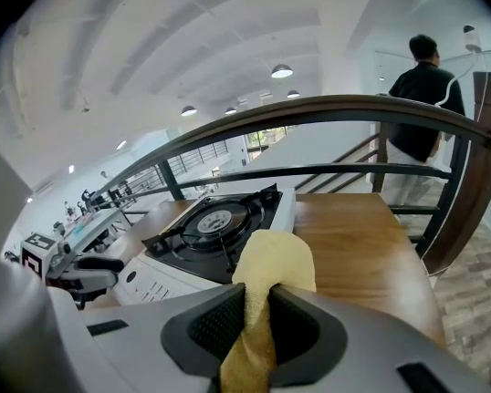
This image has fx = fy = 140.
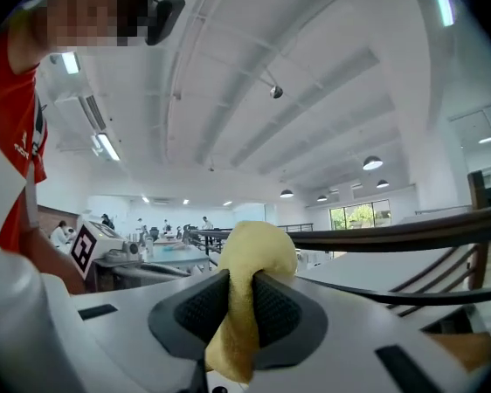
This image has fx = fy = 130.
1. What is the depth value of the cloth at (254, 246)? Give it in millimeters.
From the viewpoint of this photo, the cloth at (254, 246) is 105mm away.
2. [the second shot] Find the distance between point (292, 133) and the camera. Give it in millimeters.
Along the camera's viewing axis, point (292, 133) is 3799mm out.
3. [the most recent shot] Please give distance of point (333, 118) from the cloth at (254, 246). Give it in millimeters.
As the crow flies, point (333, 118) to the cloth at (254, 246) is 4448mm.
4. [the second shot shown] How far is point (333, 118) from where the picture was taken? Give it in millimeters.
Point (333, 118) lies at roughly 3039mm from the camera.
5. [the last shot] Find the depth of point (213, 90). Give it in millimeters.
The distance between the lens and point (213, 90) is 2334mm.
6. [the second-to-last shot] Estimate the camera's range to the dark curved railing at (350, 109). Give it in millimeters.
Seen from the camera, the dark curved railing at (350, 109) lies at a depth of 310mm.
